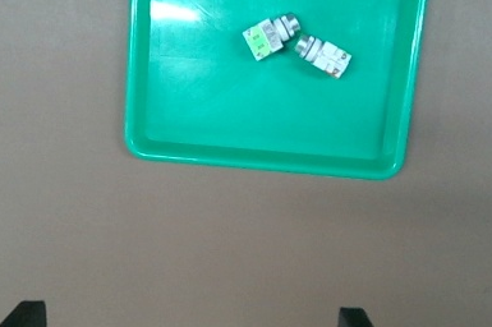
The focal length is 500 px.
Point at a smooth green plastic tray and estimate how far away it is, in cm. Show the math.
Position in the image: (203, 104)
Edges: (129, 49), (416, 72)
Span in the image = √((416 - 129)² + (72 - 49)²) = 288 px
Real span ≈ 33.7 cm
Distance from the camera = focal length · real span / span in the image = 500 · 33.7 / 288 = 58.5 cm
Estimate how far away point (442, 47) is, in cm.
58.6
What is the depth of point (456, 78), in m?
0.592
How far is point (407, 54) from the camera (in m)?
0.575
